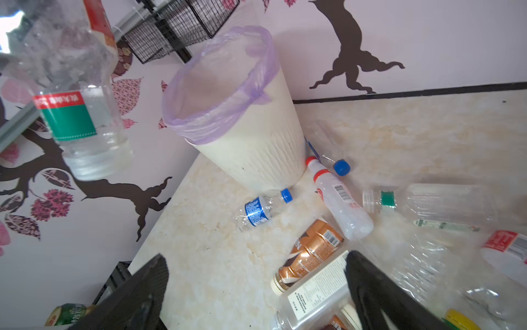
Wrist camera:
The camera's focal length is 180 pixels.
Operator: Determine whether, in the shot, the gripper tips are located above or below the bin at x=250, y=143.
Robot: The gripper tips appear below the bin at x=250, y=143 in the shot.
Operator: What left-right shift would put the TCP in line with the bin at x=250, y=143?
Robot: 0.6 cm left or so.
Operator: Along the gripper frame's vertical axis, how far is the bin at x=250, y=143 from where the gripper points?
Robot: You'd move 4.5 cm down.
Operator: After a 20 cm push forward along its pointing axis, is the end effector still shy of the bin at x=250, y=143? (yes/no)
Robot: Yes
